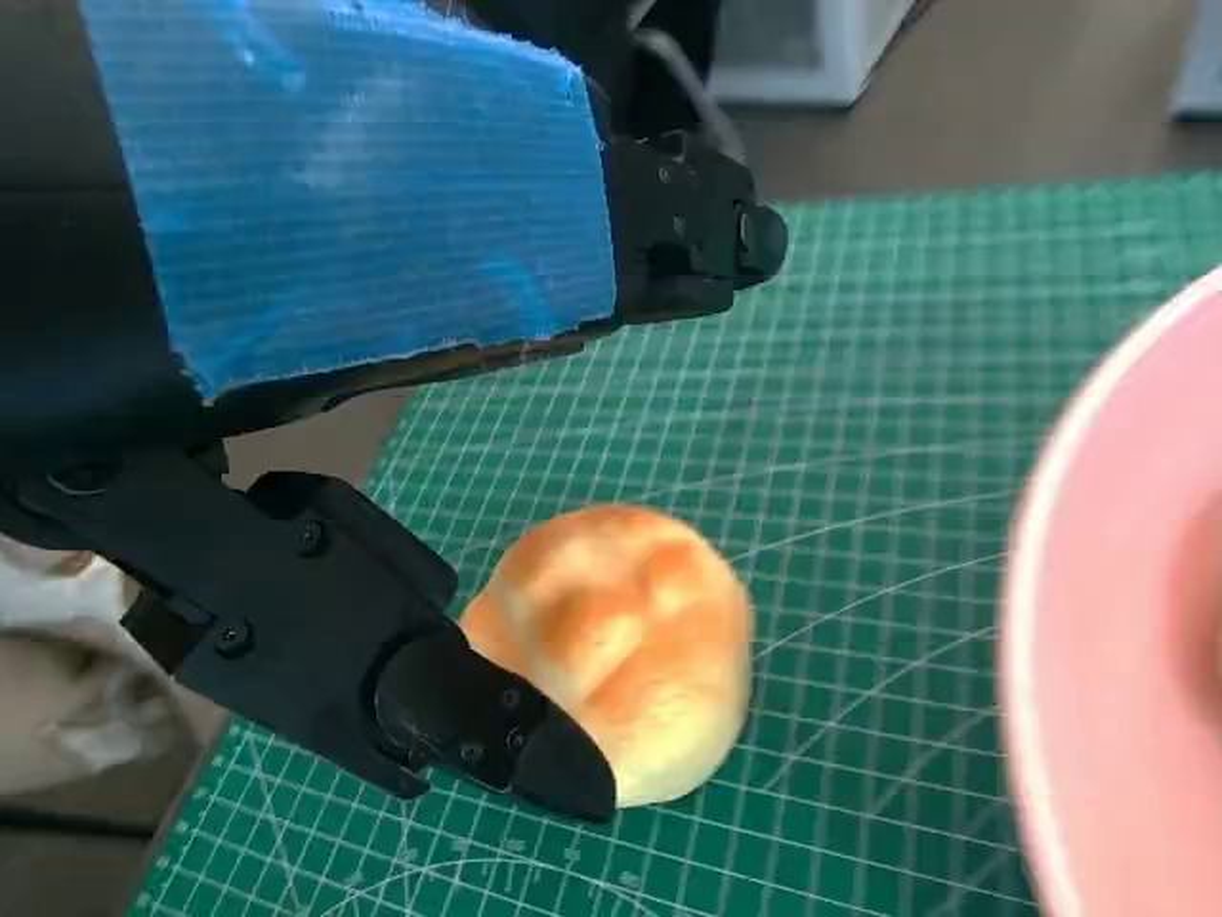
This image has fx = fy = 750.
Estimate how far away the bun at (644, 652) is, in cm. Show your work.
Actual span ≈ 7.4 cm
Endpoints: (531, 527), (731, 748)
Apparent span = √((731 − 531)² + (748 − 527)²) = 298 px
Depth = focal length × actual span / apparent span = 750 × 7.4 / 298 = 18.6 cm
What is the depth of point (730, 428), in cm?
25.9
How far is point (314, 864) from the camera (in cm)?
20.8
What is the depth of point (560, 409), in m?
0.29
